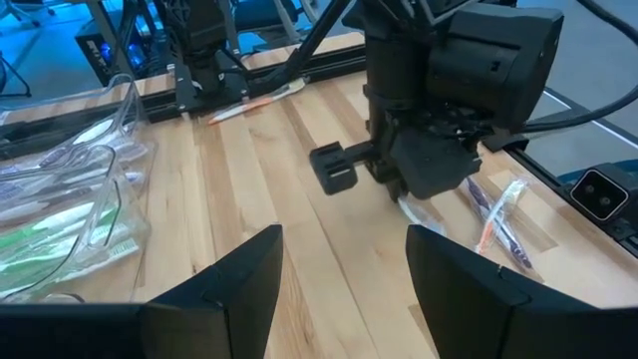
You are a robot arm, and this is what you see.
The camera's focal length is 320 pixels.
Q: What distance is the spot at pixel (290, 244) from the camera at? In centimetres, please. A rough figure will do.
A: 36
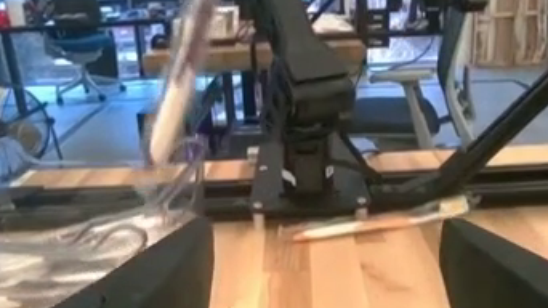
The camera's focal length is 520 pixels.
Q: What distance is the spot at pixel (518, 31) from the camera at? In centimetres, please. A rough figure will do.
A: 415
